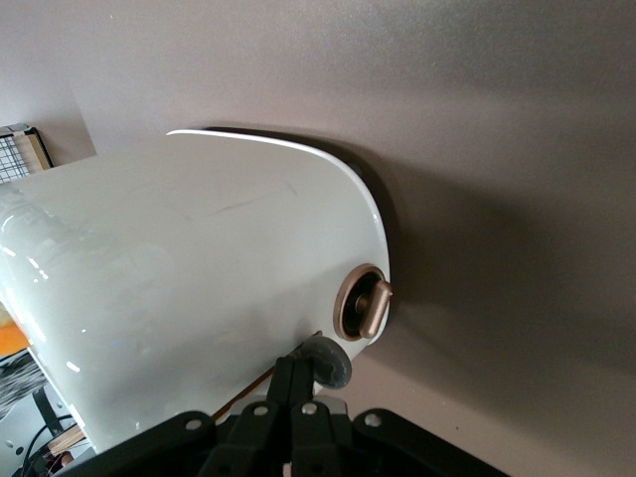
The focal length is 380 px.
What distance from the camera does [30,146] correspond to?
683mm

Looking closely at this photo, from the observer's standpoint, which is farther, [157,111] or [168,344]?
[157,111]

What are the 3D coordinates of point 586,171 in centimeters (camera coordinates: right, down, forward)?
(9.9, -2.5, 14.2)

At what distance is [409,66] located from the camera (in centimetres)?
17.1

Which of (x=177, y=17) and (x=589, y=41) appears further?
(x=177, y=17)

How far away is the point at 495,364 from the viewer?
20.6cm

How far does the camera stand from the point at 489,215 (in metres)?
0.174

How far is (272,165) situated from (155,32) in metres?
0.192

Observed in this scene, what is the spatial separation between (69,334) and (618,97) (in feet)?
0.634

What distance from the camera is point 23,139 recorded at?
0.683m

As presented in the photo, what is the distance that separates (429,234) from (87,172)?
0.182 m

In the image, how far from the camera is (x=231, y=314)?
13.9 centimetres

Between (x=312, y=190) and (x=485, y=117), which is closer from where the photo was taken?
(x=485, y=117)

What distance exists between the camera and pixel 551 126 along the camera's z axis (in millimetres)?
144

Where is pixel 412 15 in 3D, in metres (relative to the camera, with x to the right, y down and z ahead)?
(0.038, -0.095, 0.161)

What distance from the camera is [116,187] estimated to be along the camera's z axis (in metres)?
0.177

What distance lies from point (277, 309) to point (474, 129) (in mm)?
112
